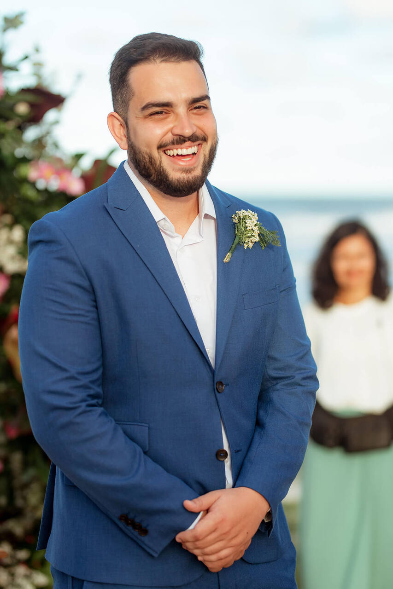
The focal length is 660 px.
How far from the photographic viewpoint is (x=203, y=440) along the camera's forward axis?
167 cm

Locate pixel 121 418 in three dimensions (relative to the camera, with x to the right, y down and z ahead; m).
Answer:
(-0.19, 0.31, 1.65)

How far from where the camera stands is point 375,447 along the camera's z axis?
3564 mm

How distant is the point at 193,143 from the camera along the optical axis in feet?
5.64

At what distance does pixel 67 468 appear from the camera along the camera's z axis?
60.5 inches

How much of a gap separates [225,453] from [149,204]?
687mm

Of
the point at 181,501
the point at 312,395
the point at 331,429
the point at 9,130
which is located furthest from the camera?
the point at 331,429

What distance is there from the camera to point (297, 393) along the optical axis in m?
1.82

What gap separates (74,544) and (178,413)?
1.36ft

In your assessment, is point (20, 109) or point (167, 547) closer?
point (167, 547)

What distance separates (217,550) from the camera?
1.56 meters

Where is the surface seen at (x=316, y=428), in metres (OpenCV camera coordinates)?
(0.67, 0.74, 3.64)

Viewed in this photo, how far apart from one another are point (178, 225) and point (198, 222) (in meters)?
0.06

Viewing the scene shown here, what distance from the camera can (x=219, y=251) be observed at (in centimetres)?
178

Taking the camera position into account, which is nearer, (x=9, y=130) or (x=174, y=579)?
(x=174, y=579)

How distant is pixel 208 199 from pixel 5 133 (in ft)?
3.91

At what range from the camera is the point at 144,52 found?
1716 mm

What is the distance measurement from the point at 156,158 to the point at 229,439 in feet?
2.49

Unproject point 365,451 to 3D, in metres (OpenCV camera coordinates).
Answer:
(0.92, 0.86, 3.59)

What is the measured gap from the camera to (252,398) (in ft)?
5.89

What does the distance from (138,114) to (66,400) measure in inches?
29.8

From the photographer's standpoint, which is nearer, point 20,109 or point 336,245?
point 20,109

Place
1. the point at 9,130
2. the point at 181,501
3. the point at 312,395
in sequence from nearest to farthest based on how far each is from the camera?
1. the point at 181,501
2. the point at 312,395
3. the point at 9,130
